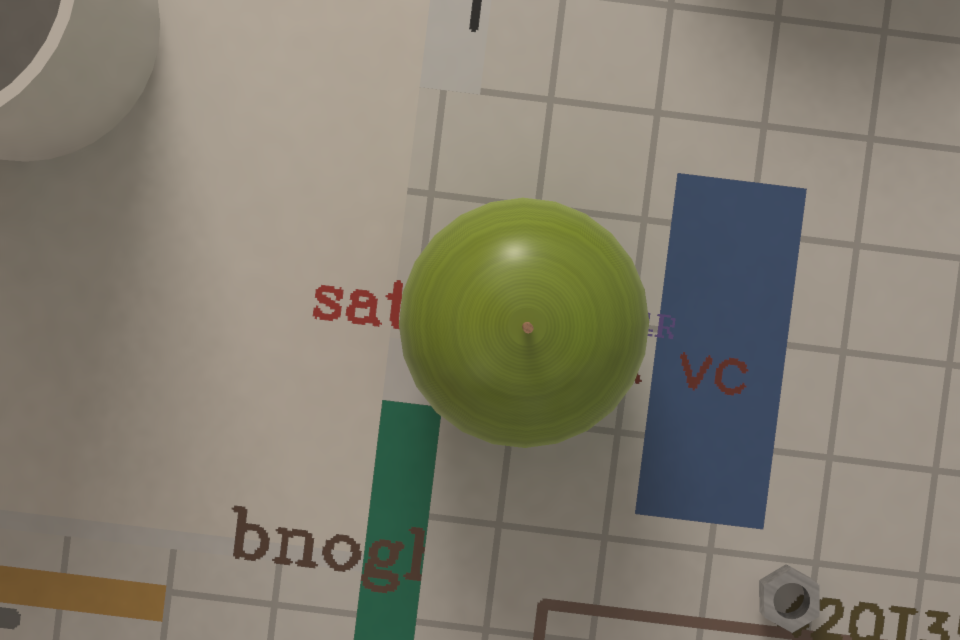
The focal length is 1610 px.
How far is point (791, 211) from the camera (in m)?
0.470
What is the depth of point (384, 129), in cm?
46.9
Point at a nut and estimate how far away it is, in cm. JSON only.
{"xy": [802, 612], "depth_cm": 46.8}
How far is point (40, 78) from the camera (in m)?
0.378
